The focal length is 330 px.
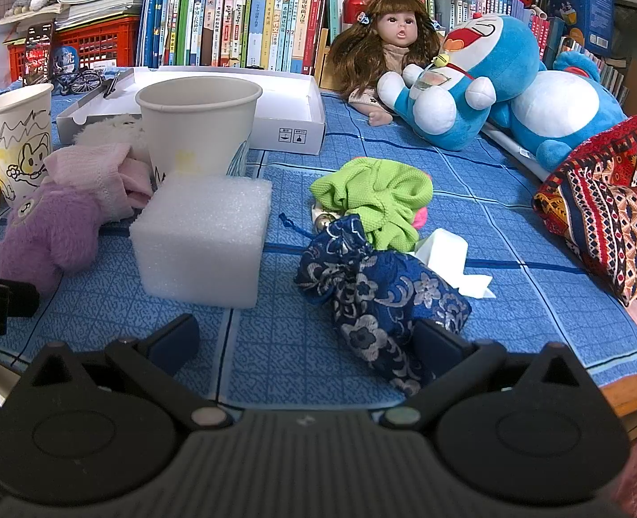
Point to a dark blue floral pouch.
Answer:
(382, 296)

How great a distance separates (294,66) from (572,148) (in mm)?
515

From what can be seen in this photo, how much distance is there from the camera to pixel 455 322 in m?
0.164

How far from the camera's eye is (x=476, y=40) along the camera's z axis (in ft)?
1.052

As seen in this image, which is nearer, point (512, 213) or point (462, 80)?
point (512, 213)

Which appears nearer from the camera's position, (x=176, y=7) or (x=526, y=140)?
(x=526, y=140)

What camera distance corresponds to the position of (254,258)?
14.3 cm

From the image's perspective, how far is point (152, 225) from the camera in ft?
0.449

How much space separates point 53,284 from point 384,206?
0.653 feet

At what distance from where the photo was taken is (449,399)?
6.4 cm

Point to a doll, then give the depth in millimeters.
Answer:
(396, 46), 450 millimeters

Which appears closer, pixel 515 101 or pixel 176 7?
pixel 515 101

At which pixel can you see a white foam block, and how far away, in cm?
(208, 234), 14.0 cm

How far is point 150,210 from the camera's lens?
14.3cm

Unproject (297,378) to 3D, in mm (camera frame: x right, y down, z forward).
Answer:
(-9, 54, 144)

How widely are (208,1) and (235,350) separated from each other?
0.644 metres

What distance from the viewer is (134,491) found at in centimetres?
3.5

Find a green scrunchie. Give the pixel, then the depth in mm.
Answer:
(374, 198), 188 mm

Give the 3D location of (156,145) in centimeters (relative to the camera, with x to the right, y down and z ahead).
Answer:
(-8.9, -6.2, 16.0)

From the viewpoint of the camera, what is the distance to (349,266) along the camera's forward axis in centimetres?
16.2

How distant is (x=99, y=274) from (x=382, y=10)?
20.54 inches

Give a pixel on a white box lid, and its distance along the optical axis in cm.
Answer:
(293, 104), 43.0 cm
